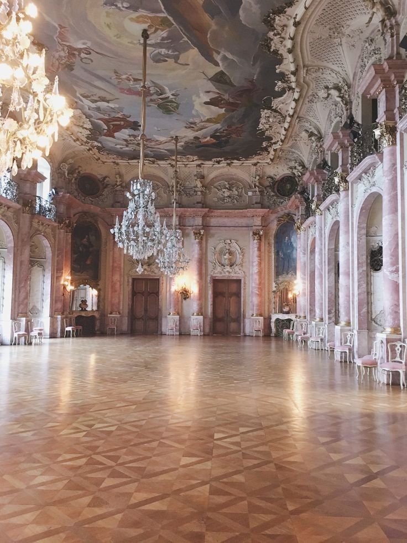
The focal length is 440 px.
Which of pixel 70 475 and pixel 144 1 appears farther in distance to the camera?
pixel 144 1

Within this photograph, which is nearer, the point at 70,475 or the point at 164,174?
the point at 70,475

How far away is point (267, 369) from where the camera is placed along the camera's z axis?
969 cm

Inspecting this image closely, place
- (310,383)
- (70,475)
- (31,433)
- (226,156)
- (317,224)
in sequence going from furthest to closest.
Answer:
(226,156) → (317,224) → (310,383) → (31,433) → (70,475)

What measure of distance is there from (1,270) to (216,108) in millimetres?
9502

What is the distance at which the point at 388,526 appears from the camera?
283 centimetres

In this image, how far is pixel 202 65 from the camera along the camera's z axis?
12.5 m

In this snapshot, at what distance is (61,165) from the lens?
19625 mm

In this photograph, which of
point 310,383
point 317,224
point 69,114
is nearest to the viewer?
point 69,114

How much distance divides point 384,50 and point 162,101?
24.9 ft

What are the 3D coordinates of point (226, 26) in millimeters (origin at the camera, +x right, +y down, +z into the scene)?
(554, -5901, 10570)

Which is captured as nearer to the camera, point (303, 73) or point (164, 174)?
point (303, 73)

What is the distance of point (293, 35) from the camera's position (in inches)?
416

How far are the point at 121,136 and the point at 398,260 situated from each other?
43.1 feet

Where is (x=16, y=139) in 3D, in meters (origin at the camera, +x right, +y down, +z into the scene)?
(-2.30, -1.62, 5.38)

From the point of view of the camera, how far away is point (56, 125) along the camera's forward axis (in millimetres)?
5391

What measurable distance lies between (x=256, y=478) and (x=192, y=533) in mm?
1020

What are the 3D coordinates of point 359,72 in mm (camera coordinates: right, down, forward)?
(4053, -5151, 11359)

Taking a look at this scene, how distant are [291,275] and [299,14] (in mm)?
12795

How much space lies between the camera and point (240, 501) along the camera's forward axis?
3158 mm

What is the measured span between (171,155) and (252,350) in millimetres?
10785

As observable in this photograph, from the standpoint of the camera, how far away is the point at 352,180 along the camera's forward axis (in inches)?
463

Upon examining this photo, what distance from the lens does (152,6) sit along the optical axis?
392 inches
